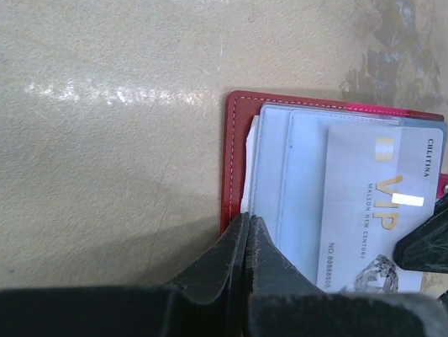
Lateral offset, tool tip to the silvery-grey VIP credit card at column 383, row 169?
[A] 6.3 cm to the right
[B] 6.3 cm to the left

[A] 6.3 cm to the right

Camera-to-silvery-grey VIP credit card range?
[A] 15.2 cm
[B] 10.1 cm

[A] 15.2 cm

